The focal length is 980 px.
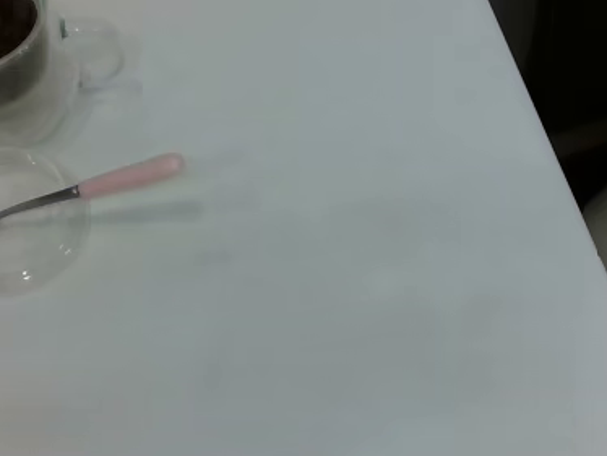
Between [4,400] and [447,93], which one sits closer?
[4,400]

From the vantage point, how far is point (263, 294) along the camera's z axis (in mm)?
528

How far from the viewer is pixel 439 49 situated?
0.620m

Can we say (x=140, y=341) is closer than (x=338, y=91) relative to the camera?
Yes

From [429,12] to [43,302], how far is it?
302mm

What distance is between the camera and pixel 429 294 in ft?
1.725

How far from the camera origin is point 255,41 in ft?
2.057

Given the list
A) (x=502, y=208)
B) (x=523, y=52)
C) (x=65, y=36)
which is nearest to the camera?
(x=502, y=208)

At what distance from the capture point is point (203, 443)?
48.2 cm

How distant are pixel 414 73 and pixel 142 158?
0.173m

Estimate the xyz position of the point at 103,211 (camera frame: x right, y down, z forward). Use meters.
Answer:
(-0.114, -0.009, 0.559)

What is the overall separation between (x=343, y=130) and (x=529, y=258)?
0.439 feet

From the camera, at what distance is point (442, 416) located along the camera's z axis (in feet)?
1.599

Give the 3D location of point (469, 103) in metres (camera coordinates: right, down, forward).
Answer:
(0.099, -0.074, 0.596)

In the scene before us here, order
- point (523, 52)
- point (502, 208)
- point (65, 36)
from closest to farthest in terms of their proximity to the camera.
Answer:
point (502, 208) → point (65, 36) → point (523, 52)

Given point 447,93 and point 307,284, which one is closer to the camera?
point 307,284

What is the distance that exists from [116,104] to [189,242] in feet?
0.364

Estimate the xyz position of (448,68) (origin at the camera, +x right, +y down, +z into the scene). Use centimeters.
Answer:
(8.9, -9.7, 61.1)

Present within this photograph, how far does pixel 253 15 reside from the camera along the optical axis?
638 mm

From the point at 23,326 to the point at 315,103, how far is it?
0.709 feet

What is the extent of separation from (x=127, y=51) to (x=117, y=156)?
0.268ft

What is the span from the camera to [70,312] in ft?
1.721

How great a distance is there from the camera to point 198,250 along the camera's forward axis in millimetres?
544
